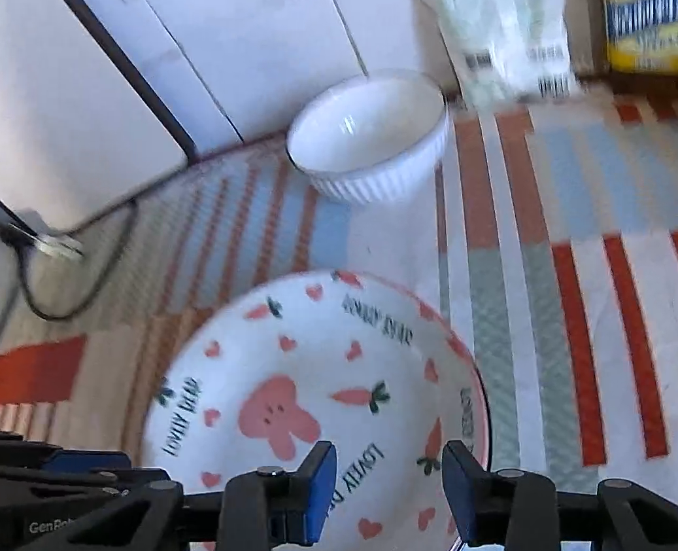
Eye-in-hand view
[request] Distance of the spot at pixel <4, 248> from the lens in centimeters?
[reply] 56.5 cm.
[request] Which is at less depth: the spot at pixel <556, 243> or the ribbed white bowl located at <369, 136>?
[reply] The spot at pixel <556, 243>.
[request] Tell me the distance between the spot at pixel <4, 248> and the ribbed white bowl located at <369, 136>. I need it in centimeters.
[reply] 53.0 cm.
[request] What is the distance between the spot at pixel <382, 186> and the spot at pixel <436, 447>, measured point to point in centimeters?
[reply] 17.2 cm.
